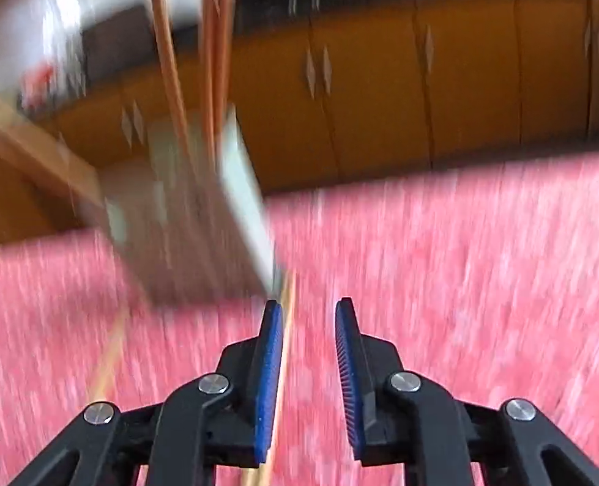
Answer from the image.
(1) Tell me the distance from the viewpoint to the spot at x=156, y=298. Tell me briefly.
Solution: 33.4 cm.
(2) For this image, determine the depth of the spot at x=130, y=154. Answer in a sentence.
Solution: The camera is 147.5 cm from the spot at x=130, y=154.
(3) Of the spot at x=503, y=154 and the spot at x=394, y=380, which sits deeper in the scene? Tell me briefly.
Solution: The spot at x=503, y=154, I'd say.
